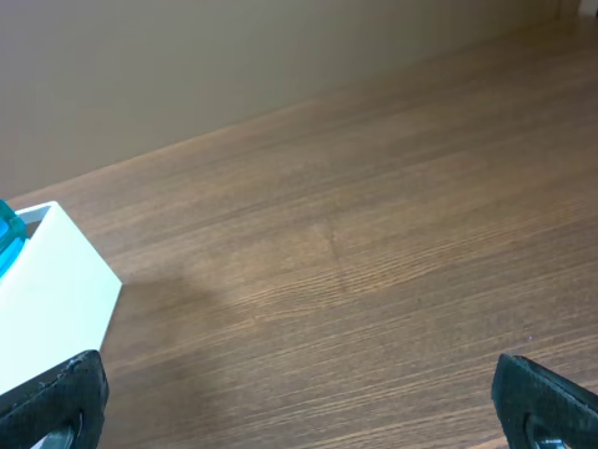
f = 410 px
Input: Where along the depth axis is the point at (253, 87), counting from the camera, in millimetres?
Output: Its depth is about 585 millimetres.
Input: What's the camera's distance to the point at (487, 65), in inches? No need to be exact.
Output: Close to 22 inches.
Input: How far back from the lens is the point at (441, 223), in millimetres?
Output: Close to 344 millimetres.
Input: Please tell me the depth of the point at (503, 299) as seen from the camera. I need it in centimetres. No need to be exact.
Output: It's about 27 centimetres away.
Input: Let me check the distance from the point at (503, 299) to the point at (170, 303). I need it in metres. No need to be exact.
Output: Roughly 0.27 metres in a straight line.
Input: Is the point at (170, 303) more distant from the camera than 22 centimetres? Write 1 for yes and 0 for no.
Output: 1
